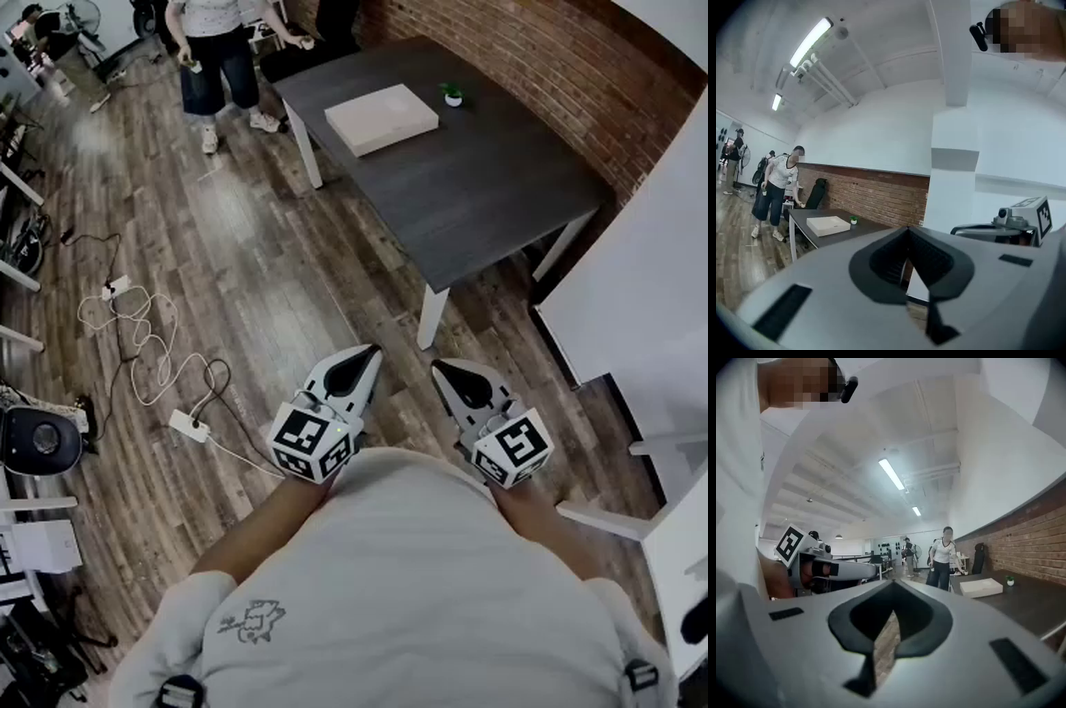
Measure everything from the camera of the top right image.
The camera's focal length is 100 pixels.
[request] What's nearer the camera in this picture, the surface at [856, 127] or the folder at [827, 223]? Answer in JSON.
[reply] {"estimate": "folder at [827, 223]"}
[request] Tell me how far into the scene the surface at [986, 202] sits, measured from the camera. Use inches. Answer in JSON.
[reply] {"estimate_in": 26.5}
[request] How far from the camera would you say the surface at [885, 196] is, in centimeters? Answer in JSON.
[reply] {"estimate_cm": 130.3}
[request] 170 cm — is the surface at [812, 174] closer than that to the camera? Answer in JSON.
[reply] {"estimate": false}
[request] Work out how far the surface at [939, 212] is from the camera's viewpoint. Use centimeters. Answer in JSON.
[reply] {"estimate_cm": 79.9}
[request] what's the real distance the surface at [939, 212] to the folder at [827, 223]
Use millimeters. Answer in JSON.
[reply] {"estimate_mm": 971}
